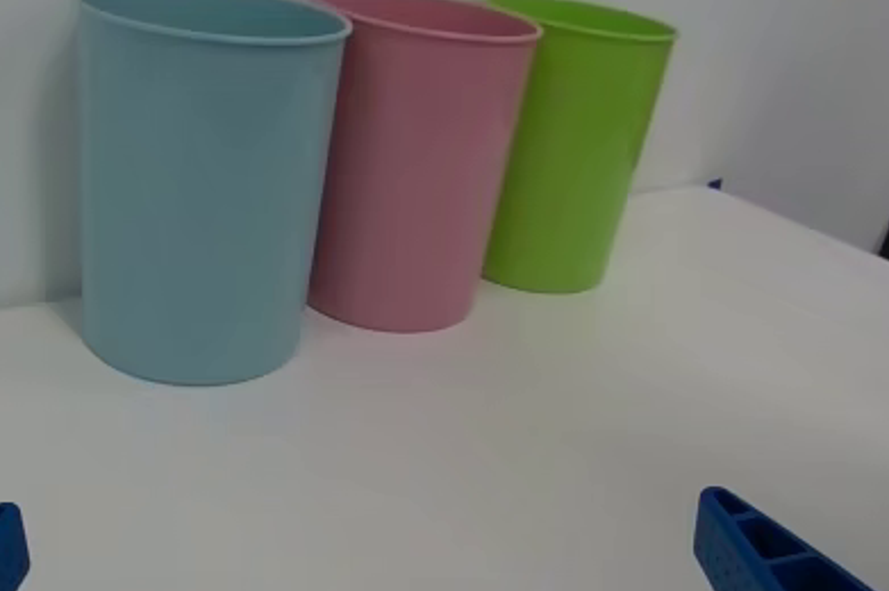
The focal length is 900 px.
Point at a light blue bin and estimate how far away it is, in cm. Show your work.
Location: (203, 153)
Edges: (83, 169), (319, 203)
Span in pixels = √((319 - 83)² + (203 - 169)²) = 238 px
Physical span ≈ 14.3 cm
Distance from the camera = focal length × physical span / span in pixels = 900 × 14.3 / 238 = 54.1 cm
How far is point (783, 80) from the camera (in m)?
1.115
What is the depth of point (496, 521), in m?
0.488
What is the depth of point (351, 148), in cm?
60.8
